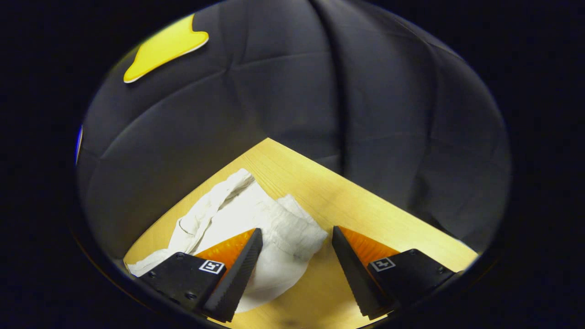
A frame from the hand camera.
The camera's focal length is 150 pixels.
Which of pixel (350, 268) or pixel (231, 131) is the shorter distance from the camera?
pixel (350, 268)
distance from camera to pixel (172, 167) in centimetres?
23.8
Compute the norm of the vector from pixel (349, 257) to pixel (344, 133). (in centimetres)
34.9
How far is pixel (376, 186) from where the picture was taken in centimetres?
41.9
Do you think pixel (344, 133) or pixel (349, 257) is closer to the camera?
pixel (349, 257)
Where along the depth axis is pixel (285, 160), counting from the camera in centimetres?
28.7
